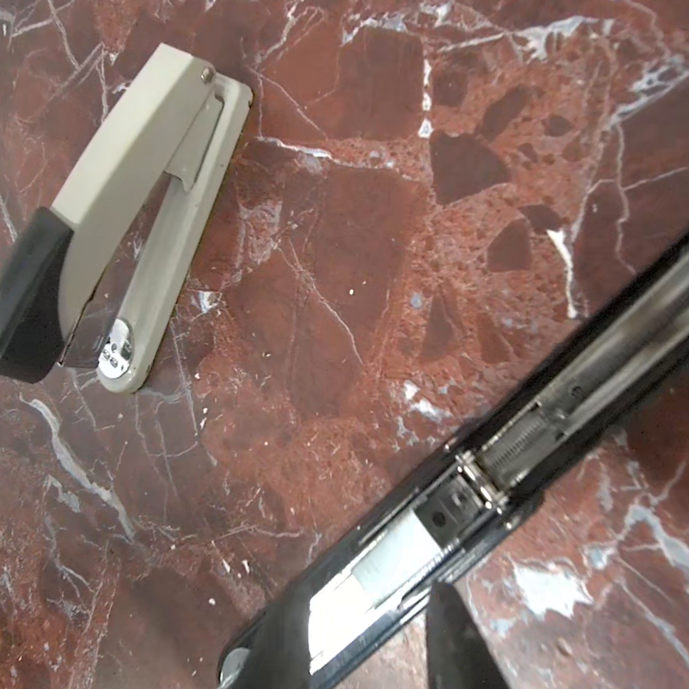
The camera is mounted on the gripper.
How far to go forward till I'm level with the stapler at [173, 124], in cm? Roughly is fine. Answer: About 15 cm.
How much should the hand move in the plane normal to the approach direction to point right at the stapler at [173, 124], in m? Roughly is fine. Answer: Left 0.08 m, then up 0.07 m.
